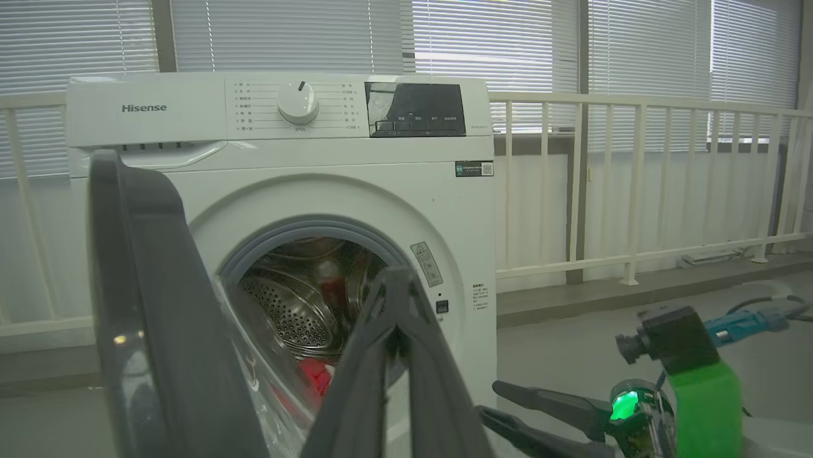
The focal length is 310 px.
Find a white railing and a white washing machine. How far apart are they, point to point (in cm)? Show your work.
White railing: at (521, 271), depth ≈ 167.7 cm
White washing machine: at (331, 166), depth ≈ 45.1 cm
Difference in the image plane ≈ 77.1 cm
Depth difference = 167.7 − 45.1 = 122.6 cm
Straight-line distance = √(difference in the image plane² + depth difference²) = √(77.1² + 122.6²) = 144.8 cm
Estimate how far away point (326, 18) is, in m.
1.361
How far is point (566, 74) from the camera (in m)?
1.669
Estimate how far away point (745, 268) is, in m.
1.774
